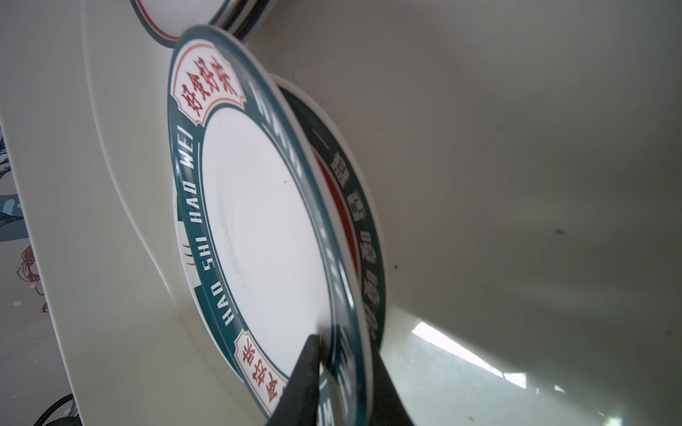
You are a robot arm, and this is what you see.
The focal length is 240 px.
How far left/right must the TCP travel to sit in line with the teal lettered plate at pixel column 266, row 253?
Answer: It's 3.9 cm to the left.
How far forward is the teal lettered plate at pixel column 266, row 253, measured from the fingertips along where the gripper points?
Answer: 4.6 cm.
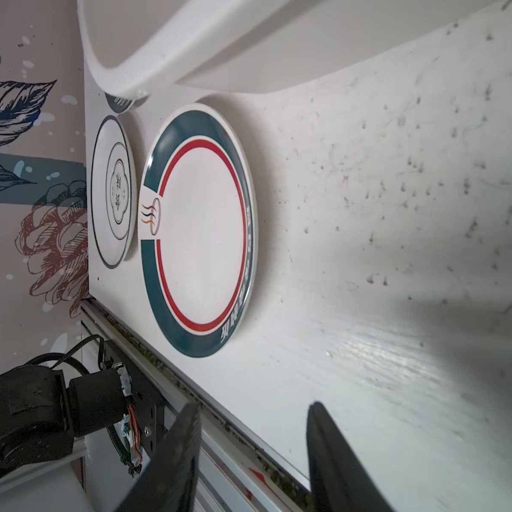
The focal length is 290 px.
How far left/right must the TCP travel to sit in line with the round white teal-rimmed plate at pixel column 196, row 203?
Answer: It's 4.4 cm to the left.
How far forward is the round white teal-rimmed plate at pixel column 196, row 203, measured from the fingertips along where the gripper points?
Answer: 17.1 cm.
